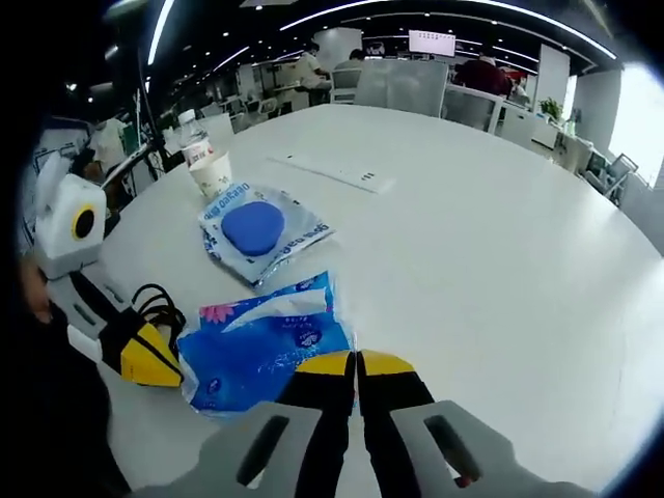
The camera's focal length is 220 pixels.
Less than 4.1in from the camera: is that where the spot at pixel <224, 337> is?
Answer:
Nope.
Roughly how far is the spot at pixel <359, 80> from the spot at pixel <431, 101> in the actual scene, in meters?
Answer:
About 0.408m.
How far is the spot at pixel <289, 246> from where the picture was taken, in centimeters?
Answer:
About 24.0cm.
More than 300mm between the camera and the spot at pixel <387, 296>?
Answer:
Nope.
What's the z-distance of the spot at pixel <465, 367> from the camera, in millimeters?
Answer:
About 150mm.
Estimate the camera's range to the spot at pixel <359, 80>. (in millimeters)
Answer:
About 880mm.
